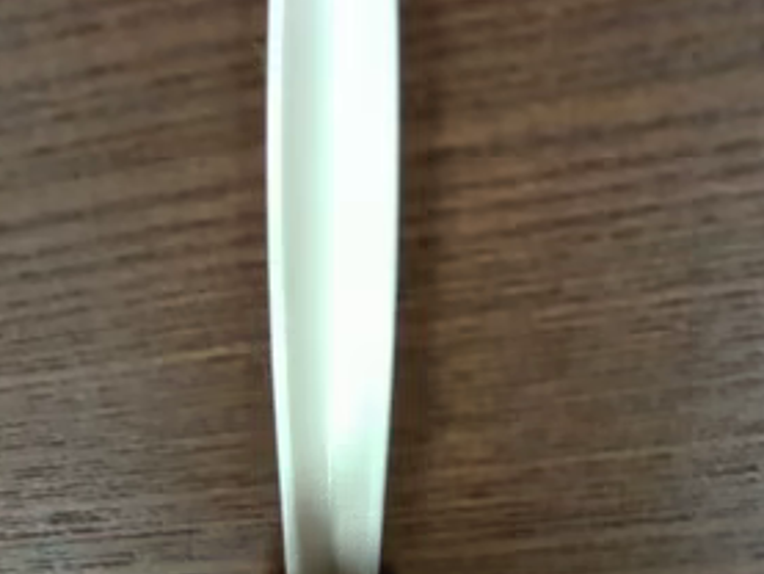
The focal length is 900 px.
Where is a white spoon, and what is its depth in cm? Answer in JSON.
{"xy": [335, 6], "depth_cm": 7.6}
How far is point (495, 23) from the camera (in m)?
0.08
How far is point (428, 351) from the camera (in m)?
0.09
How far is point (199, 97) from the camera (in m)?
0.08
